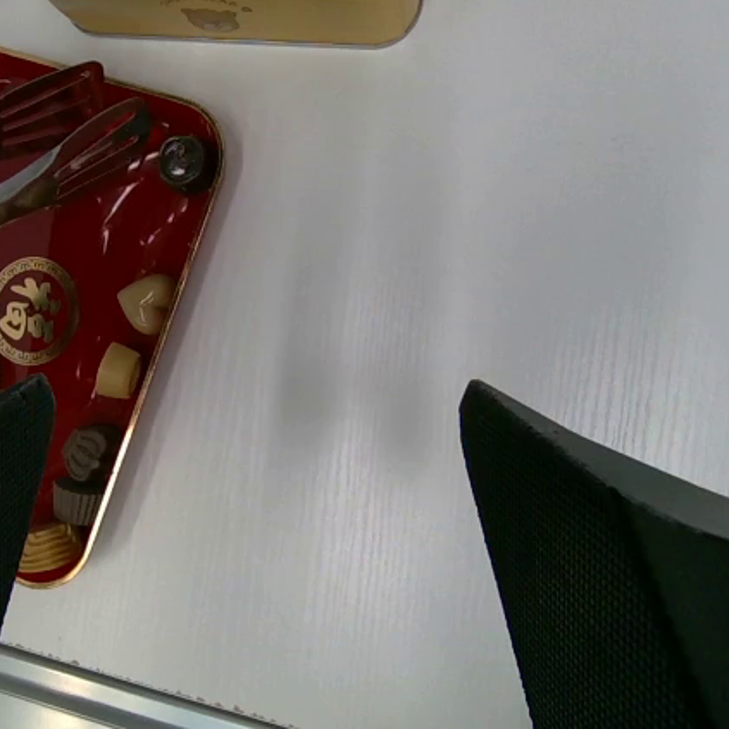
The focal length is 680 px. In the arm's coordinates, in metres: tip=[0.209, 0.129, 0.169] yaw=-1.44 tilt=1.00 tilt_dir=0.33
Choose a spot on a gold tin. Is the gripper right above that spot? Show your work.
Gold tin: at (369, 9)
Spot straight below the gripper: (361, 387)
Gap right in the image ≈ 0.010 m
Gap up in the image ≈ 0.153 m
Image right, in the arm's axes = (cos(yaw), sin(yaw)) = (cos(-1.44), sin(-1.44)) = (0.130, -0.991)
Image up, in the arm's axes = (-sin(yaw), cos(yaw)) = (0.991, 0.130)
Move = gap right × image right + gap up × image up = 0.010 × (0.130, -0.991) + 0.153 × (0.991, 0.130) = (0.153, 0.010) m
New position = tip + move = (0.209, 0.129) + (0.153, 0.010) = (0.362, 0.139) m
Length of the move = √(0.153² + 0.010²) = 0.153 m
Lined up (within 0.02 m)? 0.153 ≥ 0.02, so no
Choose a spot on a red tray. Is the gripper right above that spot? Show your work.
Red tray: at (131, 228)
Spot straight below the gripper: (361, 387)
Gap right in the image ≈ -0.111 m
Gap up in the image ≈ 0.076 m
Image right, in the arm's axes = (cos(yaw), sin(yaw)) = (cos(-1.44), sin(-1.44)) = (0.130, -0.991)
Image up, in the arm's axes = (-sin(yaw), cos(yaw)) = (0.991, 0.130)
Move = gap right × image right + gap up × image up = -0.111 × (0.130, -0.991) + 0.076 × (0.991, 0.130) = (0.061, 0.120) m
New position = tip + move = (0.209, 0.129) + (0.061, 0.120) = (0.270, 0.249) m
Length of the move = √(0.061² + 0.120²) = 0.135 m
Lined up (within 0.02 m)? 0.135 ≥ 0.02, so no
